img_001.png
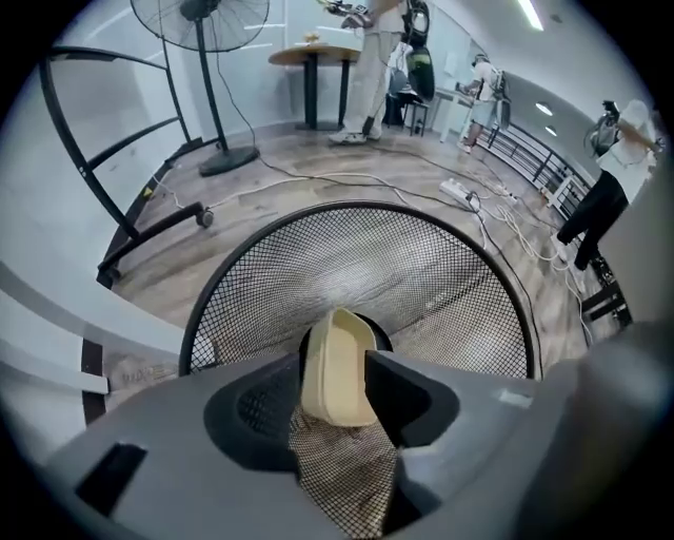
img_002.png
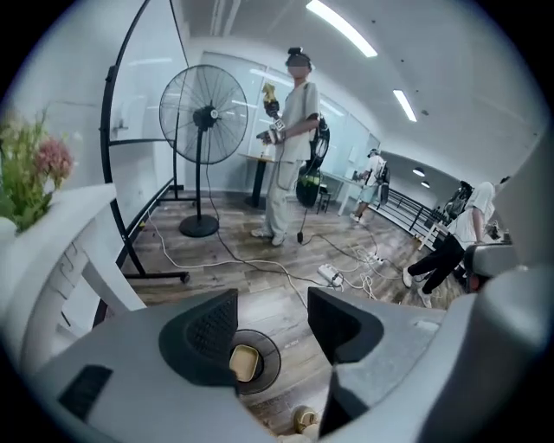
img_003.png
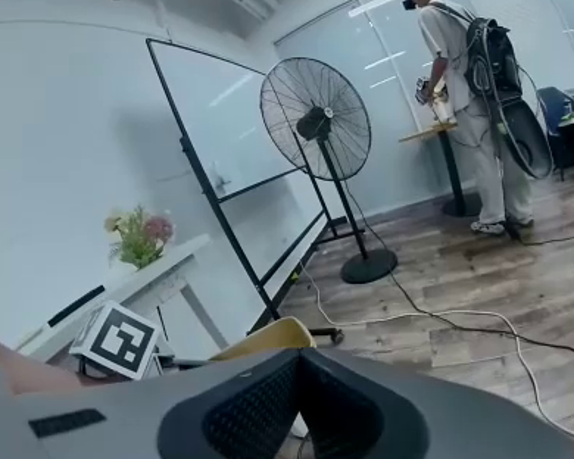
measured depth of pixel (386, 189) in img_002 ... 86.6 in
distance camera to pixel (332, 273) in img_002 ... 43.5 in
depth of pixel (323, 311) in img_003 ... 51.1 in
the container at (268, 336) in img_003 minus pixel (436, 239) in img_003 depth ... -43.7 in
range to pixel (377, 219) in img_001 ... 20.5 in
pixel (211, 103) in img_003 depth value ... 43.7 in
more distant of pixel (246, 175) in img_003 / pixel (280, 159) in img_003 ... Pixel (280, 159) in img_003
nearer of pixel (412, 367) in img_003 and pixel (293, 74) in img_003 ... Pixel (412, 367) in img_003
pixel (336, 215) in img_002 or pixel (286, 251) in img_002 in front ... Pixel (286, 251) in img_002
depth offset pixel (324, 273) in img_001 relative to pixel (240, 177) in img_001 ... -10.3 in
